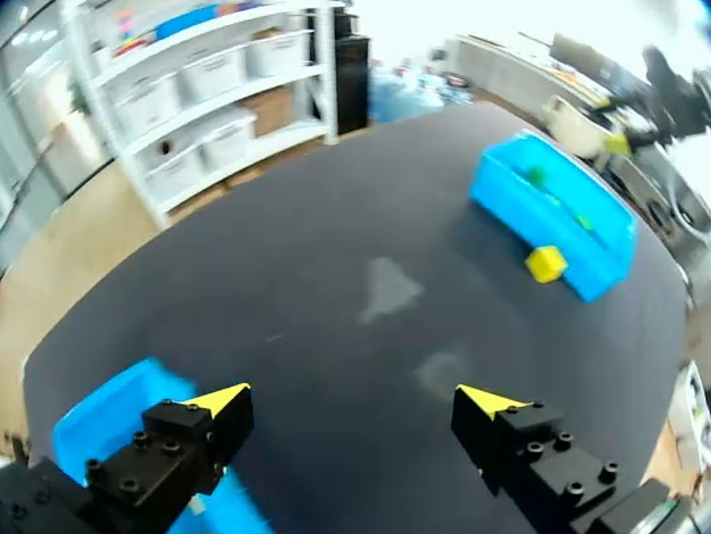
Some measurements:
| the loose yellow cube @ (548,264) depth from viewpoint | 25.5 centimeters |
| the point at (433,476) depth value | 17.2 centimeters |
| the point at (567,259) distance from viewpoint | 26.0 centimeters |
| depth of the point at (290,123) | 152.4 centimeters |
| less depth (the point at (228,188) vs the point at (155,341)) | The point at (155,341) |
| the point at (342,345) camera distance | 23.8 centimeters |
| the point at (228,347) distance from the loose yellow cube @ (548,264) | 34.3 centimeters |
